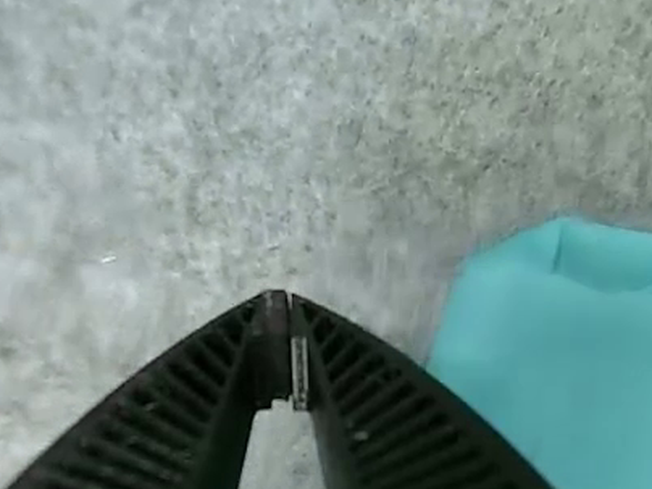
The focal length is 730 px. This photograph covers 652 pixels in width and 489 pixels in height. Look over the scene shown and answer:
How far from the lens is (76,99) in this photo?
0.135 m

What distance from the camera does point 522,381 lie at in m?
0.124

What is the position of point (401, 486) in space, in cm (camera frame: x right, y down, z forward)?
(0.8, 2.7, 8.5)

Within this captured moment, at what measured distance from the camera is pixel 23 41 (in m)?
0.132

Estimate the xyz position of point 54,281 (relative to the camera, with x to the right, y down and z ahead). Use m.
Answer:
(-0.054, 0.007, 0.146)

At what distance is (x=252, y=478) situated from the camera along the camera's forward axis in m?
0.163

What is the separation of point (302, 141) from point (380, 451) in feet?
0.224

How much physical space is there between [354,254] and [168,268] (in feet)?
0.122

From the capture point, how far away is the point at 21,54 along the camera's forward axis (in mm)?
132

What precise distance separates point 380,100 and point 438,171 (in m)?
0.018

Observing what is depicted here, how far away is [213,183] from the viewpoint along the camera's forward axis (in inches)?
5.58

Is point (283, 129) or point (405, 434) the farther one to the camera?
point (283, 129)

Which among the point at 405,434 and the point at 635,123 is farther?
the point at 635,123

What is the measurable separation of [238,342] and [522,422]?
0.049m

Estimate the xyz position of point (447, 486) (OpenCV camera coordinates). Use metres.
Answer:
(0.014, 0.027, 0.085)

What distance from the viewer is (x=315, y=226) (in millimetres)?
146

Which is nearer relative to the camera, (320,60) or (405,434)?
(405,434)

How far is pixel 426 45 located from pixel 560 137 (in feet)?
0.106

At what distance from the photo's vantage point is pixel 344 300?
0.496 feet

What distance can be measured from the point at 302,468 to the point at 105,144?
8.0 centimetres

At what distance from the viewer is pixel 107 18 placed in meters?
0.131
